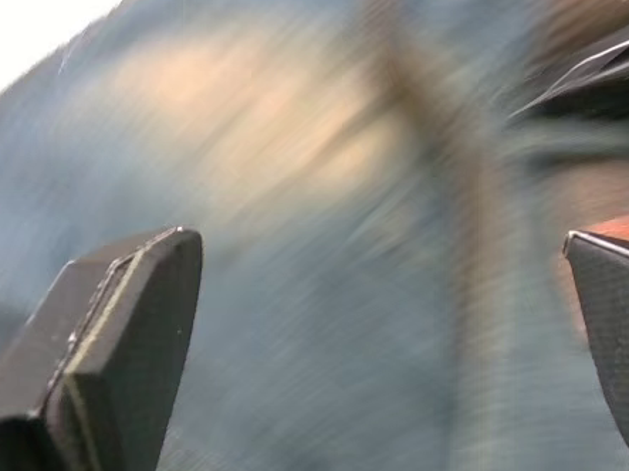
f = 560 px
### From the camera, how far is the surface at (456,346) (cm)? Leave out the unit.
16.4

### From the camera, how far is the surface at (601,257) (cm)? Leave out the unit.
8.8

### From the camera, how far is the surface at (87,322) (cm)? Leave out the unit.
6.6

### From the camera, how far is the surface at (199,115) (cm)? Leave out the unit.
25.1

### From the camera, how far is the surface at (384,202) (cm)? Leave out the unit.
20.1

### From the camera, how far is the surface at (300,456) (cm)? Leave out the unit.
15.8

